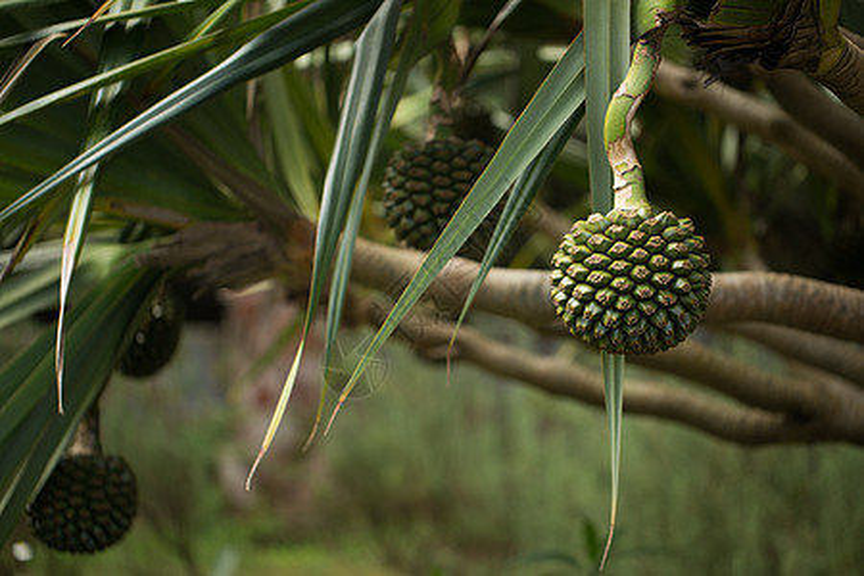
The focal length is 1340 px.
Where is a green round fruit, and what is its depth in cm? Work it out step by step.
Location: (630, 281)
Endpoints: (552, 288), (709, 275)
Span in the image = √((709 - 552)² + (288 - 275)²) = 158 px
Actual span ≈ 15.6 cm
Distance from the camera = focal length · actual span / span in the image = 1340 · 15.6 / 158 = 132.3 cm
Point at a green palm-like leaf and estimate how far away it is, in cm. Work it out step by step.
Location: (492, 189)
Endpoints: (331, 423), (580, 39)
Span in the image = √((580 - 331)² + (423 - 39)²) = 458 px
Actual span ≈ 47.6 cm
Distance from the camera = focal length · actual span / span in the image = 1340 · 47.6 / 458 = 139.3 cm
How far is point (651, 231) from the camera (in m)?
1.314
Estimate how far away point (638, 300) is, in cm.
132.5
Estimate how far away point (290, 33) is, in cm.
161.3
